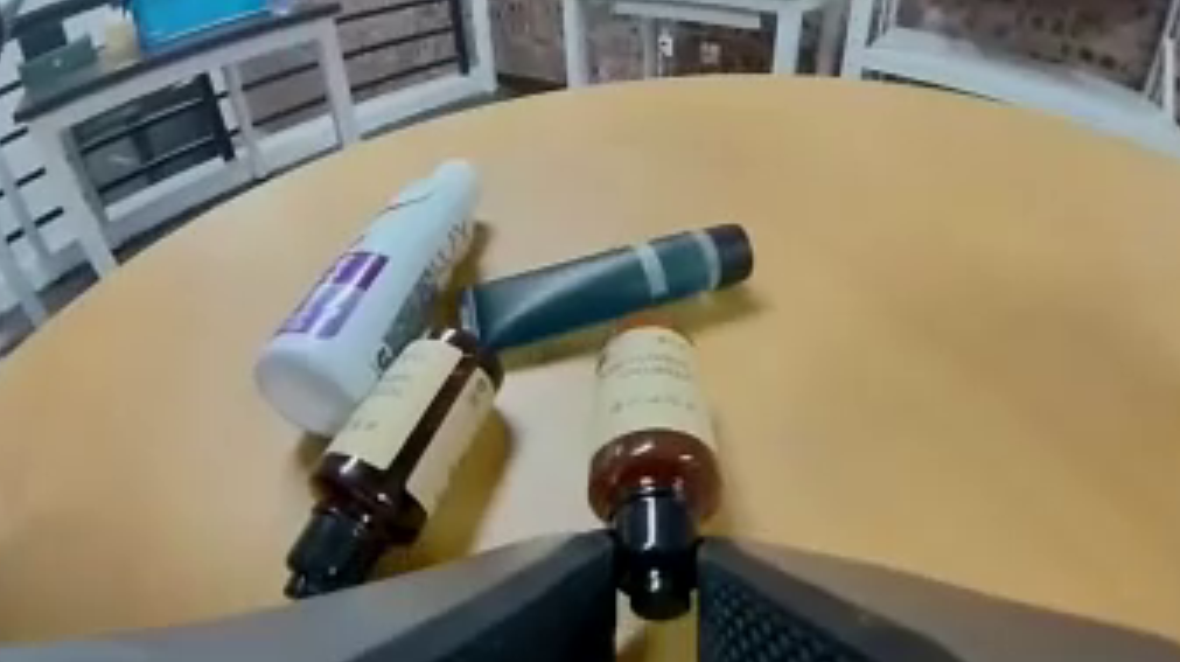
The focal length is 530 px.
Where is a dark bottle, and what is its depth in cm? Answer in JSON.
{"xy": [379, 481], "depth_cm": 10.8}
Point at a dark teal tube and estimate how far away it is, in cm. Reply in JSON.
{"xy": [582, 292], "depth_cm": 18.4}
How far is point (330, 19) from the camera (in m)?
1.168
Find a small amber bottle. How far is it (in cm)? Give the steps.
Position in the image: (653, 474)
Edge pixels: (590, 472), (719, 472)
Apparent size = 719 - 590 = 129 px
Actual size ≈ 2.9 cm
Distance from the camera = focal length × actual size / apparent size = 530 × 2.9 / 129 = 11.9 cm
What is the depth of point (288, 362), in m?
0.128
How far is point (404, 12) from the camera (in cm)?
267.2
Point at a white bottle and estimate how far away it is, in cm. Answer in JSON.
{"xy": [379, 288], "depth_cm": 15.4}
